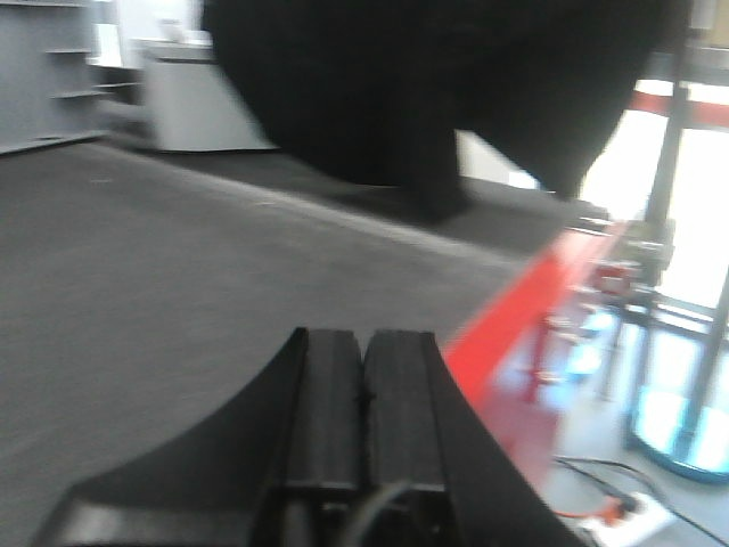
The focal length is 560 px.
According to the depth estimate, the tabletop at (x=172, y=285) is 487 millimeters from the camera.
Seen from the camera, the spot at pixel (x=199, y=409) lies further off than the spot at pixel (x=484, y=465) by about 253 millimeters.
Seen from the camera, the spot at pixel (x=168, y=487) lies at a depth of 65 millimeters.
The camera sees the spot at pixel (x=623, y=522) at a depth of 1168 millimeters.
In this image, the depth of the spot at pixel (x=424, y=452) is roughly 83 millimeters.
